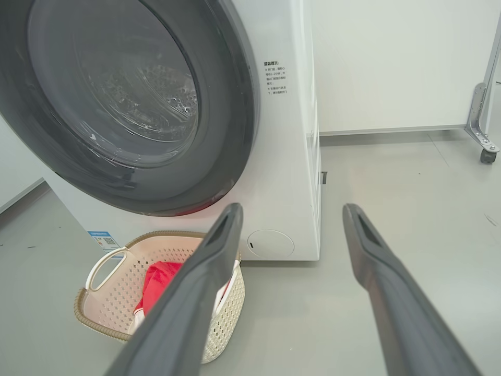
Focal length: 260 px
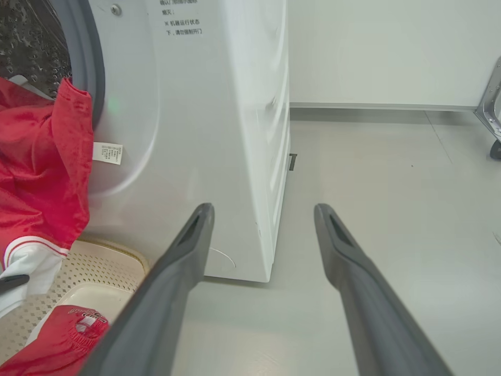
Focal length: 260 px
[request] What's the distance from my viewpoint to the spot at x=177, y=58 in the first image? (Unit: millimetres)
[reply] 404
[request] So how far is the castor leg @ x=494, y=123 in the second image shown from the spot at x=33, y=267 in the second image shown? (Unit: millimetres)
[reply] 1067
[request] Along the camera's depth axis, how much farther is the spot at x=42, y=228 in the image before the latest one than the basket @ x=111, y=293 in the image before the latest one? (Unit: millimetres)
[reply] 494
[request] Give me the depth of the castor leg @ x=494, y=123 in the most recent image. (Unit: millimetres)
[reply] 696
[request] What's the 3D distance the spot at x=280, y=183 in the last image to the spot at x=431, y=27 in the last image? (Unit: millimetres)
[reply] 552
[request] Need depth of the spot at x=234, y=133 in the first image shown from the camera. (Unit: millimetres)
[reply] 396
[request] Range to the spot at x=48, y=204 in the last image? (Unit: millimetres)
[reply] 351
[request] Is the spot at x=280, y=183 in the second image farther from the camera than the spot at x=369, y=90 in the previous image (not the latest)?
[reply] no
